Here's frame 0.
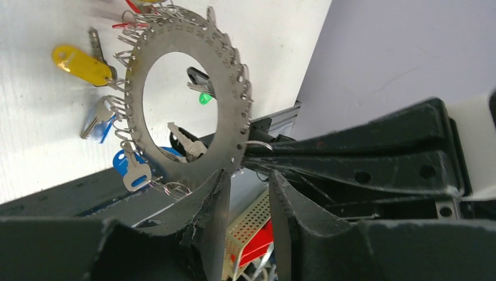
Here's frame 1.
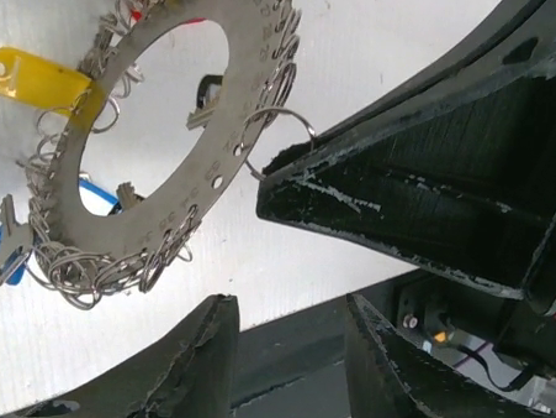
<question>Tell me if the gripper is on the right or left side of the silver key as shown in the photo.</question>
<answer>Right.</answer>
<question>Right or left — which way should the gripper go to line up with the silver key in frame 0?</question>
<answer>Left.</answer>
